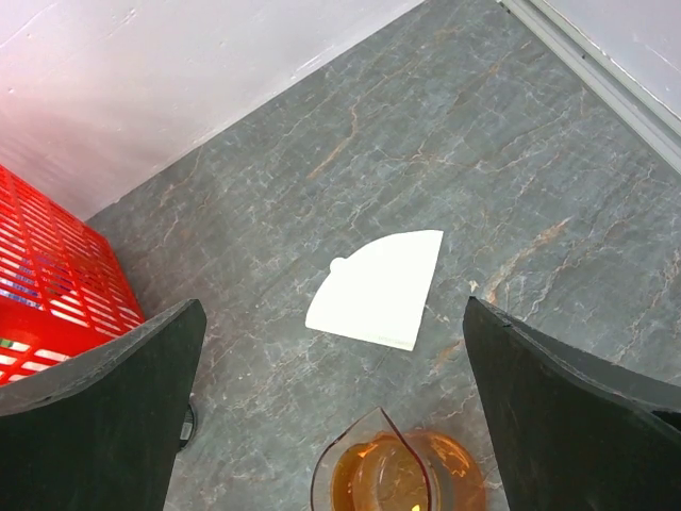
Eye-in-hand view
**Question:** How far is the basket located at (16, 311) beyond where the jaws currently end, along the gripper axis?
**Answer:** Roughly 11 cm.

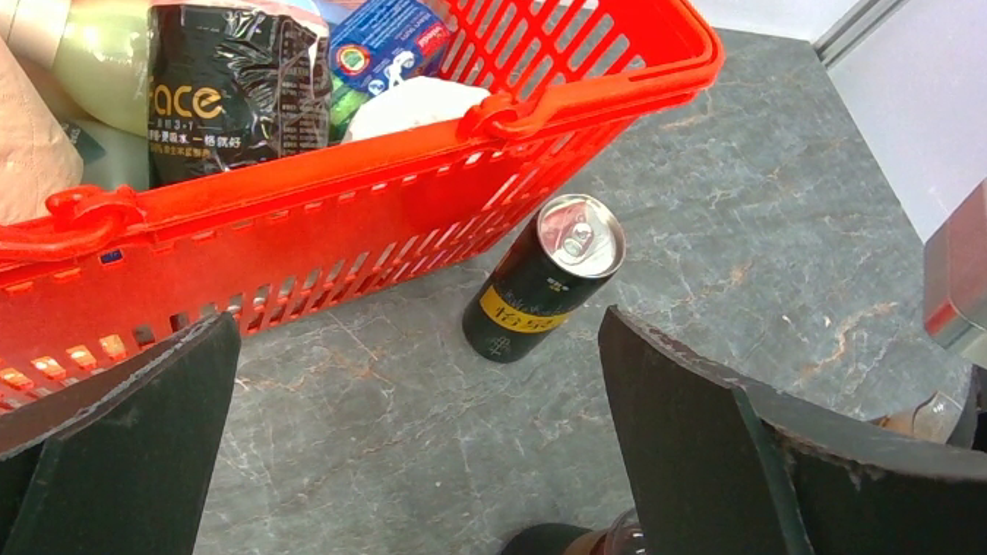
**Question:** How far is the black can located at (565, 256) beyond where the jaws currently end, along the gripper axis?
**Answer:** Roughly 14 cm.

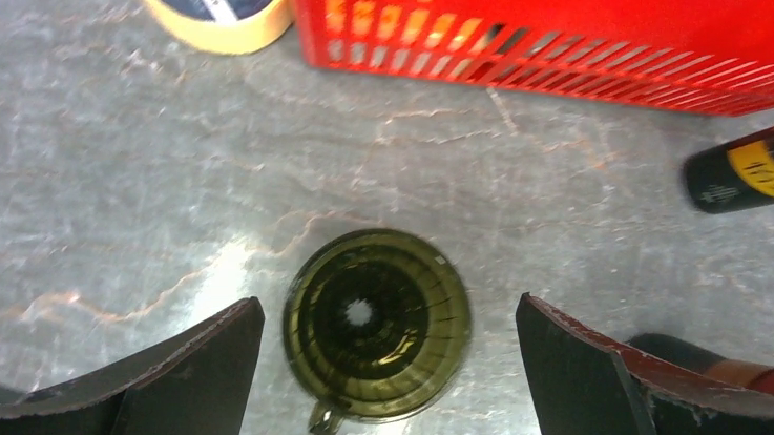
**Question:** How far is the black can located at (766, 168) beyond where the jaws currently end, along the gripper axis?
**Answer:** Roughly 17 cm.

